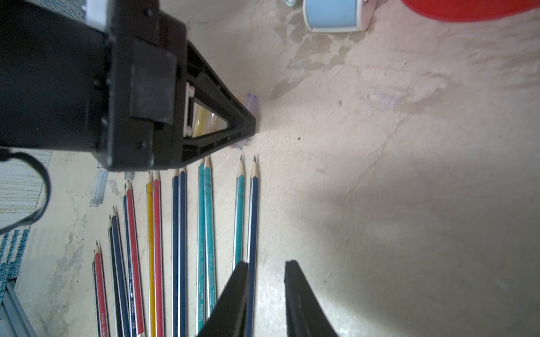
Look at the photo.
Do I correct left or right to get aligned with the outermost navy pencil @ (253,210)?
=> Left.
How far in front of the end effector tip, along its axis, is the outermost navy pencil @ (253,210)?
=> 7 cm.
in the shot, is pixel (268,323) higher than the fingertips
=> No.
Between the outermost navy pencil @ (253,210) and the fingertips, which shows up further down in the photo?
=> The fingertips.
